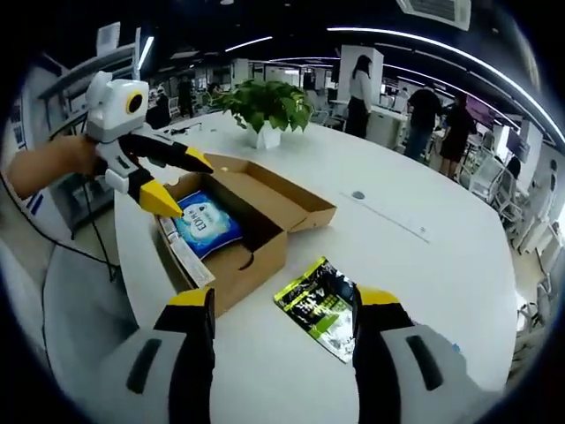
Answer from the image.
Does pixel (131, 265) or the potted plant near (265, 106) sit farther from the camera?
potted plant near (265, 106)

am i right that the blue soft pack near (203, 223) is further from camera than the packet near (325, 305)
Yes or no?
Yes

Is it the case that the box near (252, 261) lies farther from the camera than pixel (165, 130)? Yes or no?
No

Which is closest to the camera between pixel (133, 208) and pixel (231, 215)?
pixel (231, 215)

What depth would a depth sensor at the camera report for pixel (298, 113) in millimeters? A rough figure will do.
638

